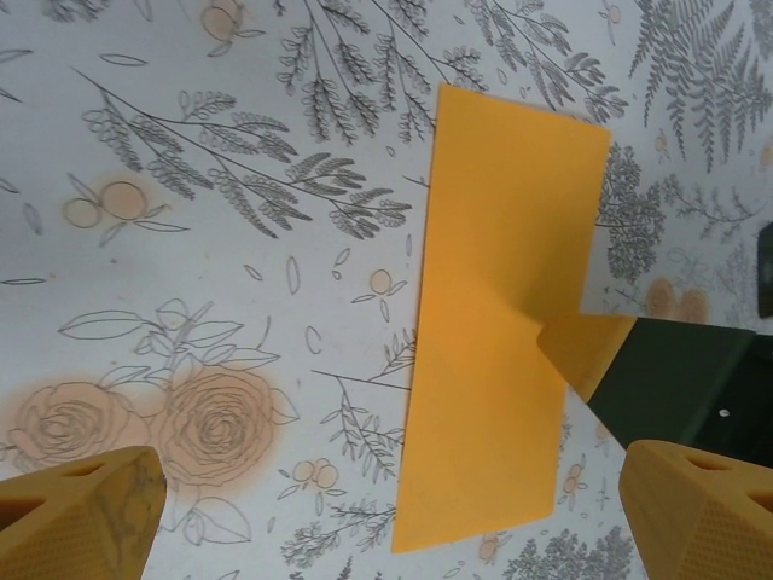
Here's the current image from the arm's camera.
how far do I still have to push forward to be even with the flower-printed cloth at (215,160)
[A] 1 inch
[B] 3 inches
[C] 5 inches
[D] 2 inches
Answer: [B]
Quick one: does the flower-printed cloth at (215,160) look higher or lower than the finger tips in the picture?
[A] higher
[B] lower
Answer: [A]
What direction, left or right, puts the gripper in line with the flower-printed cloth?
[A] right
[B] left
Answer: [B]
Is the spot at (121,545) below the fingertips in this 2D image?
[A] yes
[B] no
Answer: [A]
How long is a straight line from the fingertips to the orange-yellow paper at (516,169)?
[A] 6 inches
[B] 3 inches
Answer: [A]
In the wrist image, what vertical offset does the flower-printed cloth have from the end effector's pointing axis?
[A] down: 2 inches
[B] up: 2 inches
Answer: [B]
